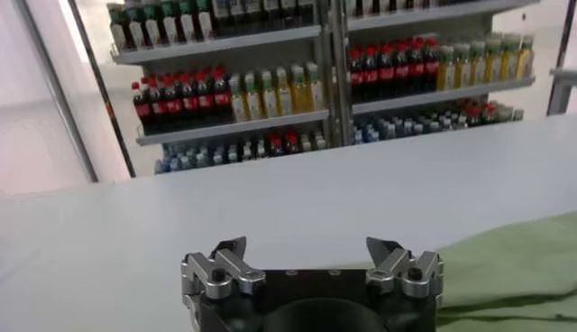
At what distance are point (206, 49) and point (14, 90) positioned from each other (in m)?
1.419

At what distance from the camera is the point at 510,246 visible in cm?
32.3

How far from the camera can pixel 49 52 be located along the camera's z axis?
173.9cm

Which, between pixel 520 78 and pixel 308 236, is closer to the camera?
pixel 308 236

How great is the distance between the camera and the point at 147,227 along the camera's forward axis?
1.574 feet

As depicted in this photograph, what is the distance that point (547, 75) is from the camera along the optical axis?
194.8cm

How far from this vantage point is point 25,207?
0.613 meters

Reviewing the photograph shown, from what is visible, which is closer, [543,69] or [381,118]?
[381,118]

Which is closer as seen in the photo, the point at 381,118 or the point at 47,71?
the point at 381,118

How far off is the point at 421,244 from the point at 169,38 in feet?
4.182

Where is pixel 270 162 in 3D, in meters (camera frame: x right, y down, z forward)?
(-0.041, -0.018, 0.660)

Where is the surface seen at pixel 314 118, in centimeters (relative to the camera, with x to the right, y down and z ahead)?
(11.6, -23.6, 135.0)

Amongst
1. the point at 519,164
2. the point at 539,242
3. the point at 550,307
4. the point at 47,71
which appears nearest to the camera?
the point at 550,307

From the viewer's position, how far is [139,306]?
1.086 ft

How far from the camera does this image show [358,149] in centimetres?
66.4

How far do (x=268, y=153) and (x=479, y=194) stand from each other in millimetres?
1079

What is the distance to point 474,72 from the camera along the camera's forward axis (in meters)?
1.356

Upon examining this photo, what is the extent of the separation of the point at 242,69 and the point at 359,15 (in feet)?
2.073

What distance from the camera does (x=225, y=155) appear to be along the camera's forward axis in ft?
4.898

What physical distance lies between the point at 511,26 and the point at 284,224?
1905 mm

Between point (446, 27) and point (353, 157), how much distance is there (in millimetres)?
1407

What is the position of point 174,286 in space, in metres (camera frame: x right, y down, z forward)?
(-0.136, 0.138, 0.353)

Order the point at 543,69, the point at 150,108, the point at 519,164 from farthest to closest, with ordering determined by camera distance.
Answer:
the point at 543,69 > the point at 150,108 > the point at 519,164
